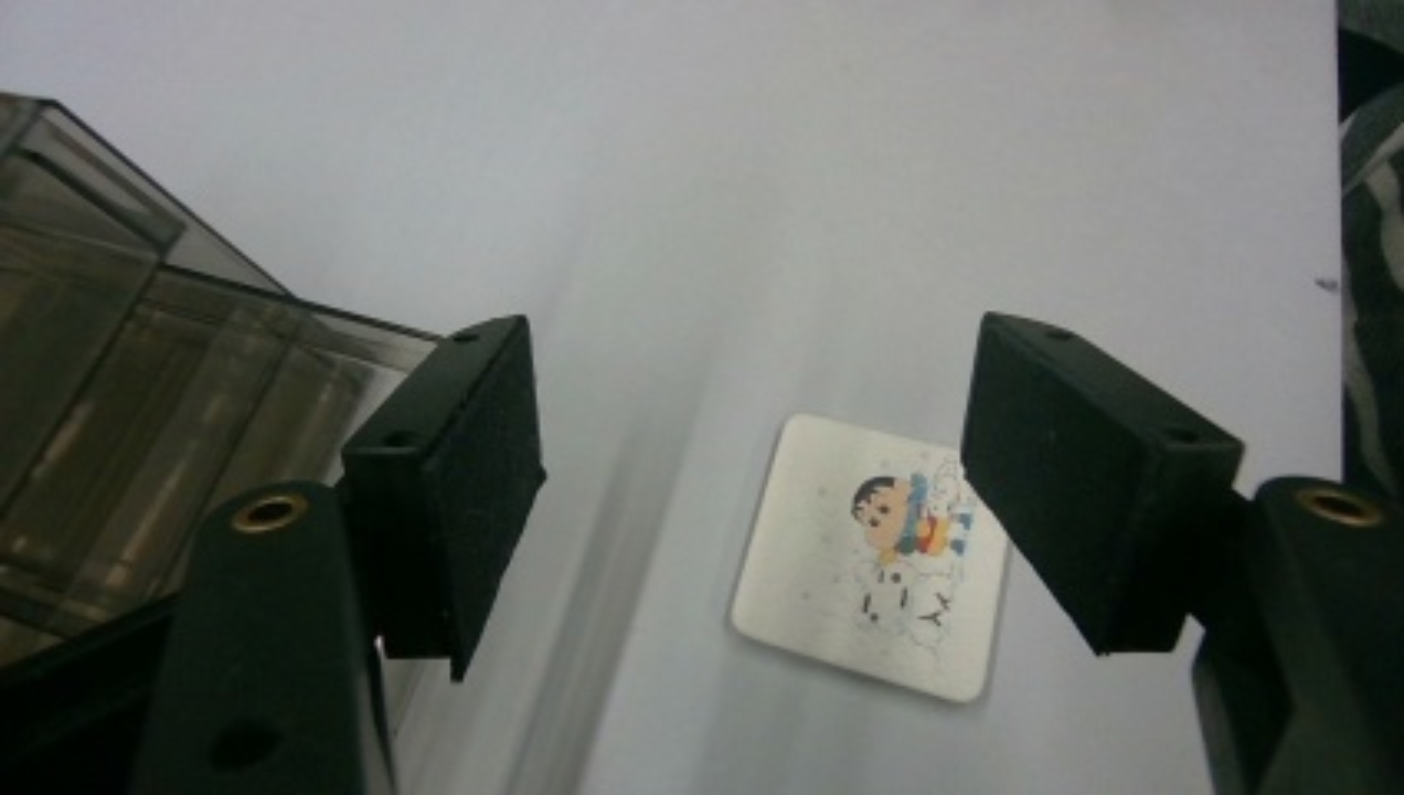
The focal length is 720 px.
camera range to the card at x=869, y=554:
17.2 cm
required jaw opening for the card at x=869, y=554:
5.9 cm
